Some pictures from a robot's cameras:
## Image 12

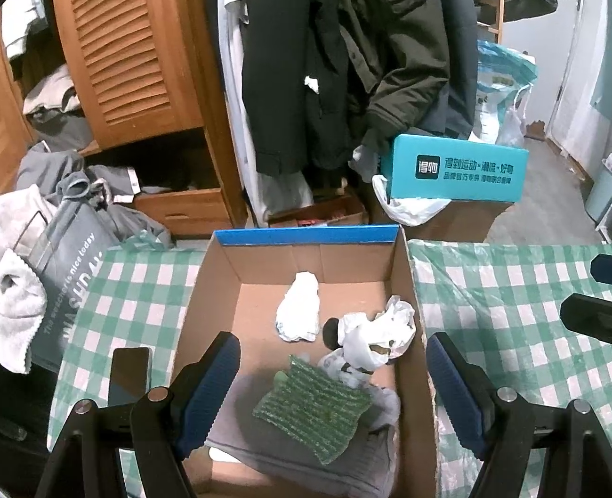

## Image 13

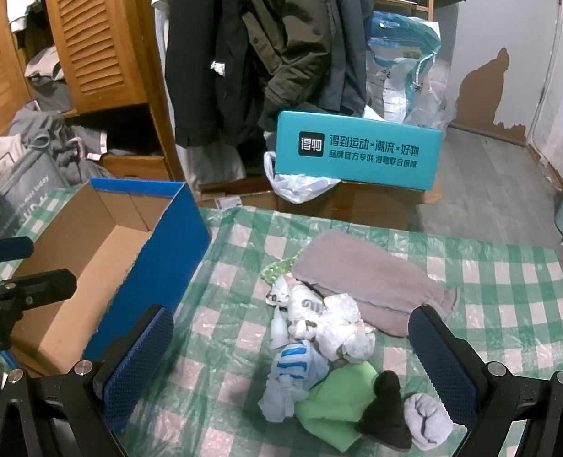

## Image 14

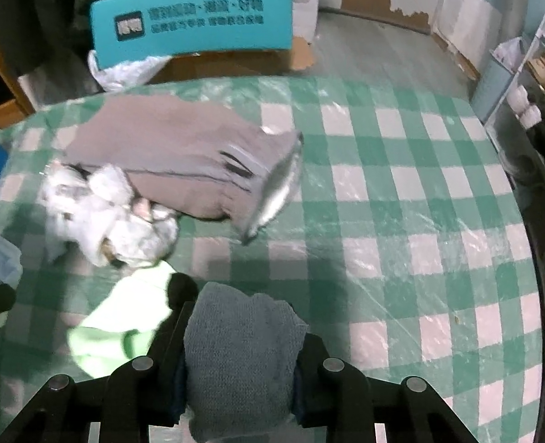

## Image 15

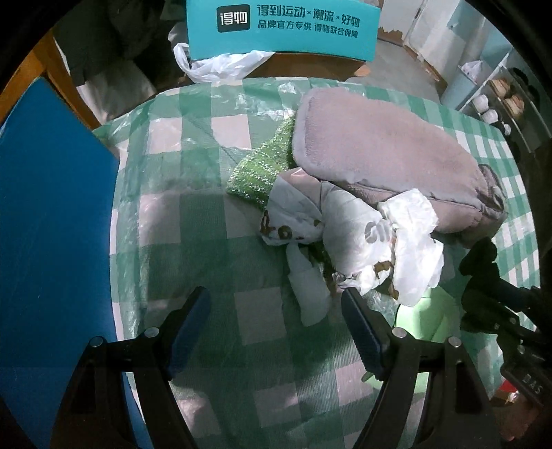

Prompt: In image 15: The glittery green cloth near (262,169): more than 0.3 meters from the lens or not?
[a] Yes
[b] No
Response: [b] No

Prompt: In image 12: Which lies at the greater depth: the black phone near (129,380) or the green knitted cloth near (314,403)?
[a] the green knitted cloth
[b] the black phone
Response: [b] the black phone

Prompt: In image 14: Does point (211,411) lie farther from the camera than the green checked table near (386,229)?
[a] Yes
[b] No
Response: [b] No

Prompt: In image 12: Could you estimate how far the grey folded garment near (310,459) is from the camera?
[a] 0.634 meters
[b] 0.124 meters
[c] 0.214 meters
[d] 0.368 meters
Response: [c] 0.214 meters

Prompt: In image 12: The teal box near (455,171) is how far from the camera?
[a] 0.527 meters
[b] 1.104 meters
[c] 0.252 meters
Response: [a] 0.527 meters

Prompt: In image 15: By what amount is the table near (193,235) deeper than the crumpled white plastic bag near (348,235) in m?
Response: 0.029 meters

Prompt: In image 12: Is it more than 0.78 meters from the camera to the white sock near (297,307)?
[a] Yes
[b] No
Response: [b] No

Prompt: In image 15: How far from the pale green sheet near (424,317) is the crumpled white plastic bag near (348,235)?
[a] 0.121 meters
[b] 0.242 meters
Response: [a] 0.121 meters

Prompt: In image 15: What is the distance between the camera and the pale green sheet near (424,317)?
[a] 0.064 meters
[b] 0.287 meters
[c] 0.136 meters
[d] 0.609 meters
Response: [c] 0.136 meters

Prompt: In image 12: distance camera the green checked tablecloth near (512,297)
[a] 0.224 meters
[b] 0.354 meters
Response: [b] 0.354 meters

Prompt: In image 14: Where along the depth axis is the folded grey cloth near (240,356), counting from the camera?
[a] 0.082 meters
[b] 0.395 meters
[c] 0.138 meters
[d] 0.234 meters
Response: [a] 0.082 meters

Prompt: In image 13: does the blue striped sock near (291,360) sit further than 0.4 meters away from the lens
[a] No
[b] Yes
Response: [a] No

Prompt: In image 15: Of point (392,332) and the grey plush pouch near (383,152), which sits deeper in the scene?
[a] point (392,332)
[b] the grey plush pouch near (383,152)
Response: [b] the grey plush pouch near (383,152)

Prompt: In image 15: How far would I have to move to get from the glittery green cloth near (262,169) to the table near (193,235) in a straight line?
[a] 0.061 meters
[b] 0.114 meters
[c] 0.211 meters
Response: [a] 0.061 meters

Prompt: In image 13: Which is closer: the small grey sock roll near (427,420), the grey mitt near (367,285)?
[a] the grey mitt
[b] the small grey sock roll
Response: [b] the small grey sock roll

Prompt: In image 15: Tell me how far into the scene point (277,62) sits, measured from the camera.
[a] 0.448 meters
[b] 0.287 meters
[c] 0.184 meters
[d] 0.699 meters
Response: [b] 0.287 meters

